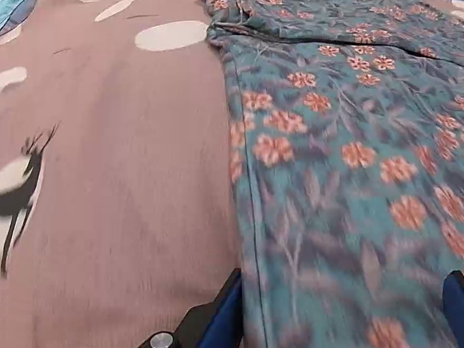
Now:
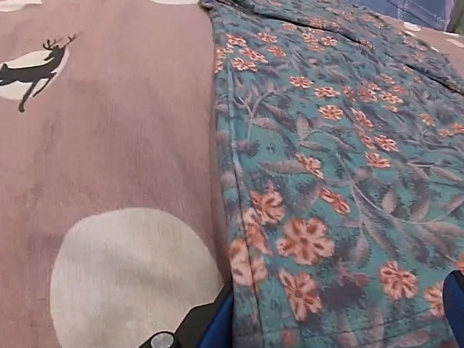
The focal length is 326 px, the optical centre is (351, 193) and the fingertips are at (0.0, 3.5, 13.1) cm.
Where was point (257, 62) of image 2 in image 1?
[292, 134]
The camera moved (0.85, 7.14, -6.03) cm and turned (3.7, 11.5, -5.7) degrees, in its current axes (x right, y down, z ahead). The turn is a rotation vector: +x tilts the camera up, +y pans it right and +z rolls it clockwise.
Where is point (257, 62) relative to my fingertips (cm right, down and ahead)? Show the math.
In image 1: (292, 134)
Lens distortion: too large to triangulate
Depth ≈ 21.9 cm
Right of the camera ≈ -6.9 cm
Down from the camera ≈ -9.7 cm
Offset = (right, down, depth) - fingertips = (-6.9, -9.7, 21.9) - (0.0, 3.5, 13.1) = (-6.9, -13.2, 8.8) cm
Between the fingers? no
